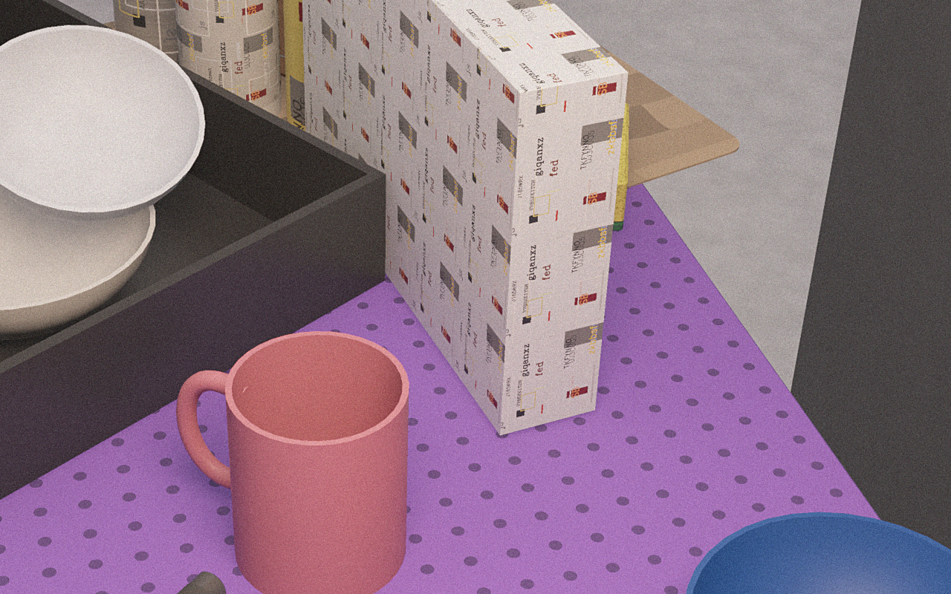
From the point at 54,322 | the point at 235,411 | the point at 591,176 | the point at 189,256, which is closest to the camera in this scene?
the point at 235,411

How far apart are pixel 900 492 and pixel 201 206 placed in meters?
0.664

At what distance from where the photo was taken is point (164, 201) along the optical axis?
3.622ft

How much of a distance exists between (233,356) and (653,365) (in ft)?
0.778

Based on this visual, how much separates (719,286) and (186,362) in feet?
5.937

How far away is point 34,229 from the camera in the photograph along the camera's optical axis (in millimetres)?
1052

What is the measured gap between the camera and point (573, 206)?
864mm

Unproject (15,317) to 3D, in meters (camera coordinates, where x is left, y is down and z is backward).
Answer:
(0.245, 0.011, -0.927)

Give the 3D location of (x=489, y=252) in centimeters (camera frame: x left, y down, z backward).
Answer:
(-0.7, -2.3, -88.9)

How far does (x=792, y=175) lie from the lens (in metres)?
2.945

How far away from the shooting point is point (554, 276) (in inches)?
34.84

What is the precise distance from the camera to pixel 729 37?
3356mm

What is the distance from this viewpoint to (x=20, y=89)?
3.364 feet

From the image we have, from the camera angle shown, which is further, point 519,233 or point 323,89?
point 323,89

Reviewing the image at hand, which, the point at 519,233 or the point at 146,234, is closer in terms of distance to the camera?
the point at 519,233

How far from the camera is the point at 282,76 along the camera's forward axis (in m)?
1.250

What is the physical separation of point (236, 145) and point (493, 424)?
0.270 m
